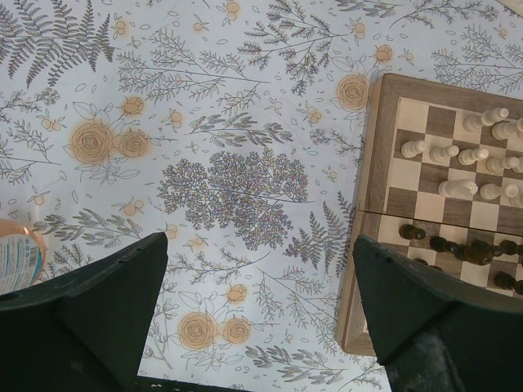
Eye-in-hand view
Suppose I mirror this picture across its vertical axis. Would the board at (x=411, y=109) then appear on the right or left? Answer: left
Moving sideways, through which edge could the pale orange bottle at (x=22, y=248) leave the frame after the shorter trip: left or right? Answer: left
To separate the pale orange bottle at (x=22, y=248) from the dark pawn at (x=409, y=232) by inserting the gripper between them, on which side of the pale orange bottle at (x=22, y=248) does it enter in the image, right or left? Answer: right
